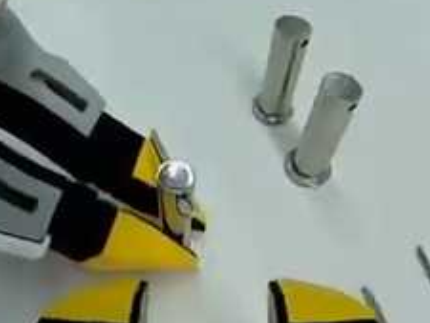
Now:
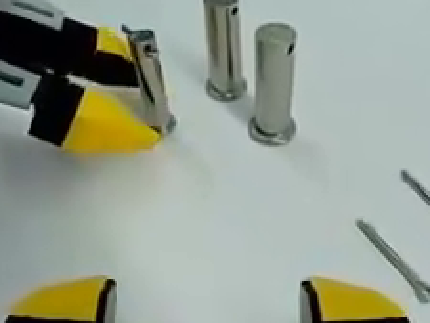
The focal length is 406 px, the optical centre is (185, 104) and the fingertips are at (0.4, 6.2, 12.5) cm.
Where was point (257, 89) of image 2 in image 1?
[305, 131]
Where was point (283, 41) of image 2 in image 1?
[347, 99]
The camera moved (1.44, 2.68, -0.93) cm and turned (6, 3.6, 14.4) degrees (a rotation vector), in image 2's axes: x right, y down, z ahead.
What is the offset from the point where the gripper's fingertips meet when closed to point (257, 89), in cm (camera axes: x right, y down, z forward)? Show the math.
Match in image 1: (305, 131)
Lens distortion: small
Corrected for the turn = (305, 131) rotated by (-6, -3.6, -14.4) degrees = (287, 145)
Shift in y = 145 - 89 = 56 px
Pixels from centre = 145 - 104 = 41 px
Depth = (focal length * move down - pixels from centre * move ahead) / shift = (406 * 2.68 - 41 * (-0.93)) / 56 = (1088.08 - (-38.13)) / 56 = 1126.21 / 56 = 20.1 cm
Right of the camera = (x - centre x) * depth / focal length = (257 - 185) * 20.1 / 406 = 3.6 cm
Down from the camera = (y - centre y) * depth / focal length = (89 - 104) * 20.1 / 406 = -0.7 cm
Offset = (right, down, depth) - fingertips = (3.6, -0.7, 20.1) - (0.4, 6.2, 12.5) = (3.2, -6.9, 7.6) cm
Would the fingertips close on that exact spot? no
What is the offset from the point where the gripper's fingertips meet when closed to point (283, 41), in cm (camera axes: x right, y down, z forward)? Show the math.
Match in image 1: (347, 99)
Lens distortion: significant, but it mostly cancels in the depth
Corrected for the turn = (347, 99) rotated by (-6, -3.6, -14.4) degrees = (317, 105)
Shift in y = 105 - 41 = 64 px
Pixels from centre = 105 - 104 = 1 px
Depth = (focal length * move down - pixels from centre * move ahead) / shift = (406 * 2.68 - 1 * (-0.93)) / 64 = (1088.08 - (-0.93)) / 64 = 1089.01 / 64 = 17.0 cm
Right of the camera = (x - centre x) * depth / focal length = (283 - 185) * 17.0 / 406 = 4.1 cm
Down from the camera = (y - centre y) * depth / focal length = (41 - 104) * 17.0 / 406 = -2.6 cm
Offset = (right, down, depth) - fingertips = (4.1, -2.6, 17.0) - (0.4, 6.2, 12.5) = (3.7, -8.8, 4.5) cm
Would the fingertips close on that exact spot? no
